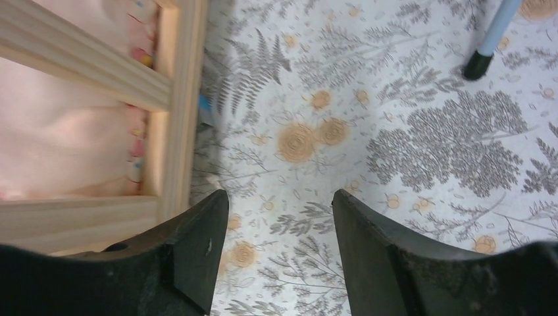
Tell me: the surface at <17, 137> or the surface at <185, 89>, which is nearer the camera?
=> surface at <17, 137>
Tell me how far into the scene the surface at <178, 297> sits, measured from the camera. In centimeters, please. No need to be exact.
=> 8
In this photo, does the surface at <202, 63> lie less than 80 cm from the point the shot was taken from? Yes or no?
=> Yes
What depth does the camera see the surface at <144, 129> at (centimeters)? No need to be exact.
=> 23
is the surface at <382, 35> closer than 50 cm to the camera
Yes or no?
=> Yes
